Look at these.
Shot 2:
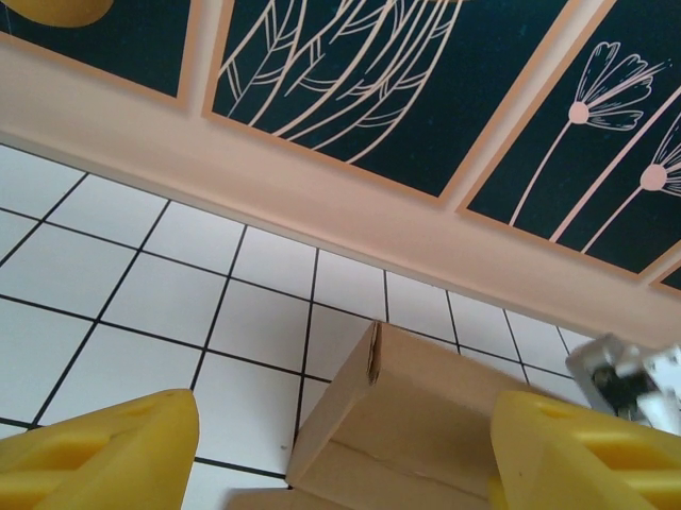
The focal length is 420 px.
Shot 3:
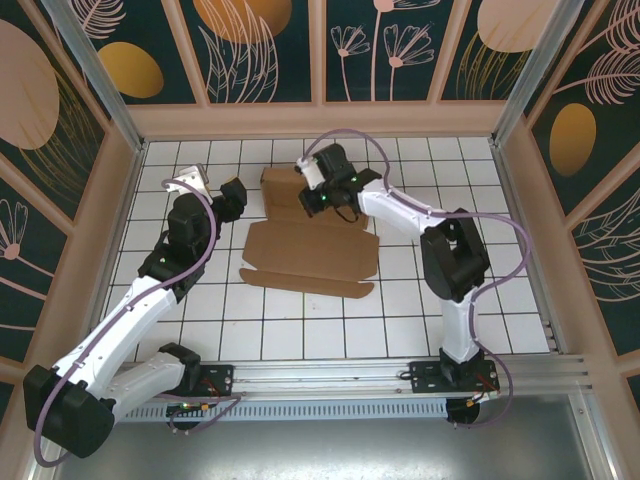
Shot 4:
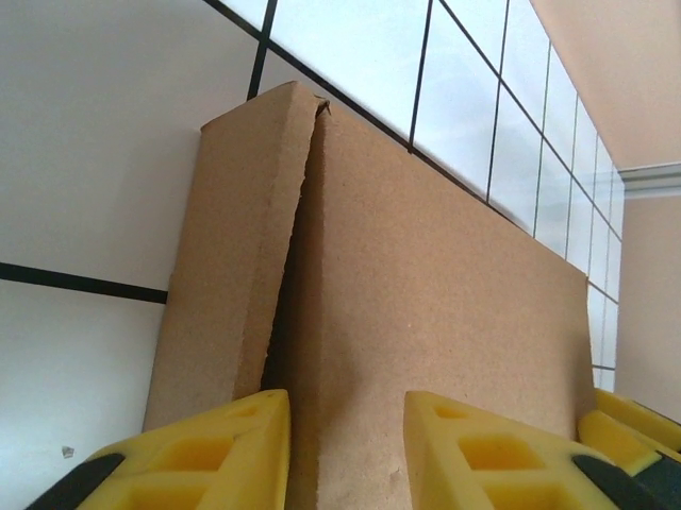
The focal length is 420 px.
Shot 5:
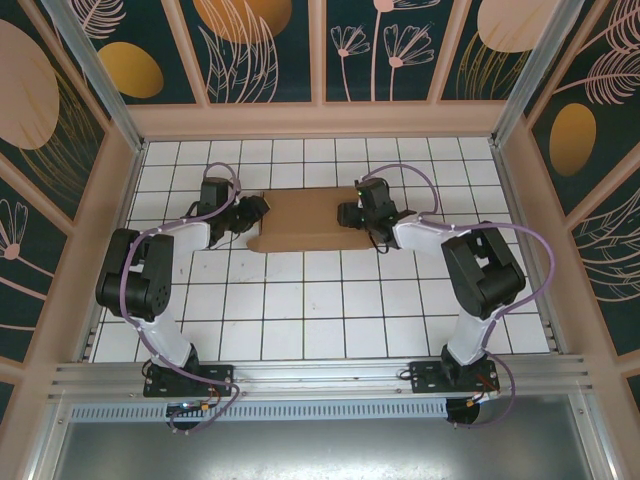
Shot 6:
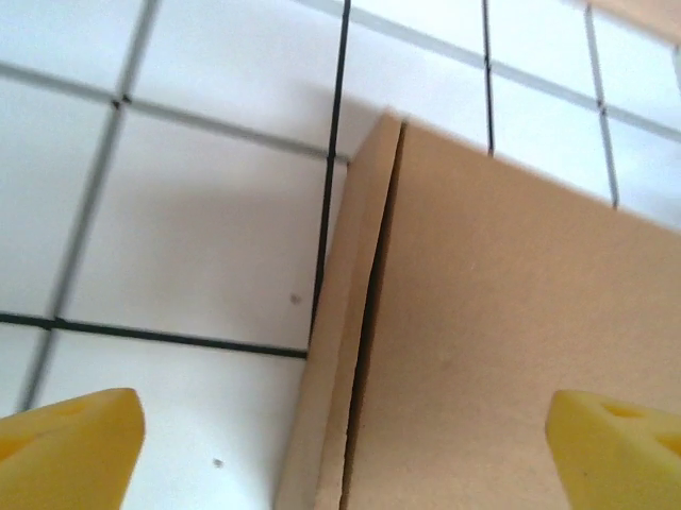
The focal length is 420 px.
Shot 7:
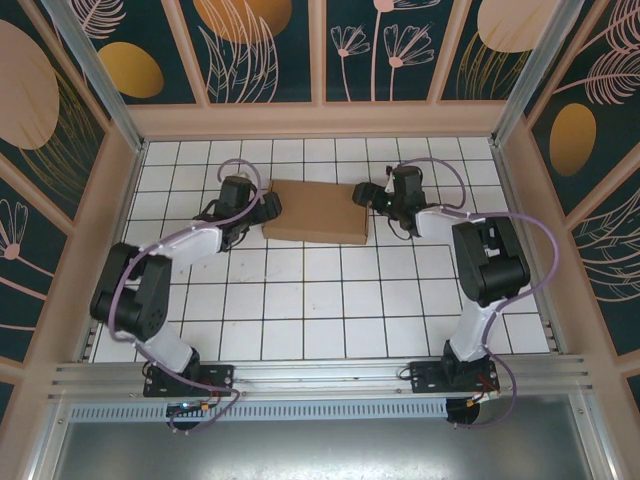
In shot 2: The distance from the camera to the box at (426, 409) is 29.3cm.
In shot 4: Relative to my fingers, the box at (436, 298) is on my right.
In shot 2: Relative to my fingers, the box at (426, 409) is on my right.
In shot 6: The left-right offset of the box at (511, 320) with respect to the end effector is 6.5cm right.
